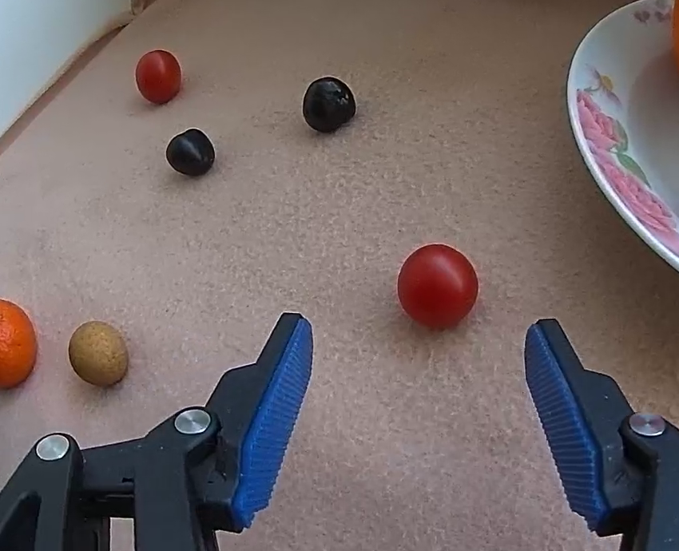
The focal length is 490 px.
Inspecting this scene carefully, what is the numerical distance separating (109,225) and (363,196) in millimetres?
134

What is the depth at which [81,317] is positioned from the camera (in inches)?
8.03

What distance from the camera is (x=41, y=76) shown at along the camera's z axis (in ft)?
1.135

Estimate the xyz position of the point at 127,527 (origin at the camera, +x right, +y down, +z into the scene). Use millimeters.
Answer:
(-77, 90, 146)

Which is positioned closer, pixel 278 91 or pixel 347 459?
pixel 347 459

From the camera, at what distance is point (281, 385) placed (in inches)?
3.81

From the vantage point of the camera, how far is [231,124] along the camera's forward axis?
246 mm

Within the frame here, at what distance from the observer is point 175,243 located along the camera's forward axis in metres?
0.212

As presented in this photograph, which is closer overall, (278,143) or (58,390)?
(58,390)

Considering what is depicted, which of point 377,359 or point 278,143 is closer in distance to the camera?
point 377,359

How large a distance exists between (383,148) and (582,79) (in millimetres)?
87

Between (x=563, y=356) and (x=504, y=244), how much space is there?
7.7 centimetres

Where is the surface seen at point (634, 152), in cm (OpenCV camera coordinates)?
(10.1, -4.0, 14.3)

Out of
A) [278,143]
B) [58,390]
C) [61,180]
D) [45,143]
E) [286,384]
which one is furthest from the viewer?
[45,143]

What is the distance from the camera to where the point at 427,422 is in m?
0.139

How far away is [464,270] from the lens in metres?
0.143

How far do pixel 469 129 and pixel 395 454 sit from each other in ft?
0.433

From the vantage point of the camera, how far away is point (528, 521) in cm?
11.4

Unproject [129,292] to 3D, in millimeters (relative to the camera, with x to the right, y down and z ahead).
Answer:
(-93, 10, 203)

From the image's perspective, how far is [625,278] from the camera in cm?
14.0

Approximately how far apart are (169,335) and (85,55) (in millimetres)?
317

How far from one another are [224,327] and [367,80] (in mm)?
138

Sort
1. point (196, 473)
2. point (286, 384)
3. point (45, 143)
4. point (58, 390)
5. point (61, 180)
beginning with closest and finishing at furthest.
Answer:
1. point (196, 473)
2. point (286, 384)
3. point (58, 390)
4. point (61, 180)
5. point (45, 143)
